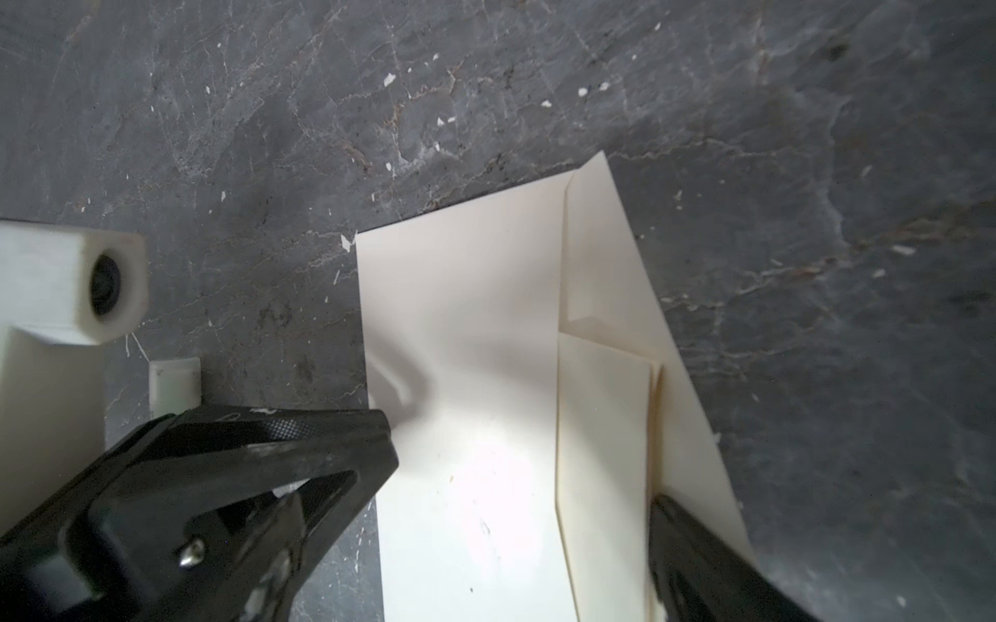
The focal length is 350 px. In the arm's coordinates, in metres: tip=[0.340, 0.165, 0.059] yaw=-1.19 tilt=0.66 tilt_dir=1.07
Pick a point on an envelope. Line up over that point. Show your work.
Envelope: at (530, 387)
Spot straight below the gripper: (526, 451)
Offset right in the picture ≈ 0.003 m
Offset up in the picture ≈ 0.023 m
Picture right, in the arm's axes = (cos(yaw), sin(yaw)) = (cos(-1.19), sin(-1.19)) = (0.372, -0.928)
Picture up, in the arm's axes = (-sin(yaw), cos(yaw)) = (0.928, 0.372)
Move = offset right × picture right + offset up × picture up = 0.003 × (0.372, -0.928) + 0.023 × (0.928, 0.372) = (0.022, 0.006) m
New position = tip + move = (0.340, 0.165) + (0.022, 0.006) = (0.362, 0.171) m
Length of the move = √(0.022² + 0.006²) = 0.023 m
Lined up before the move (within 0.02 m)? 0.023 ≥ 0.02, so no
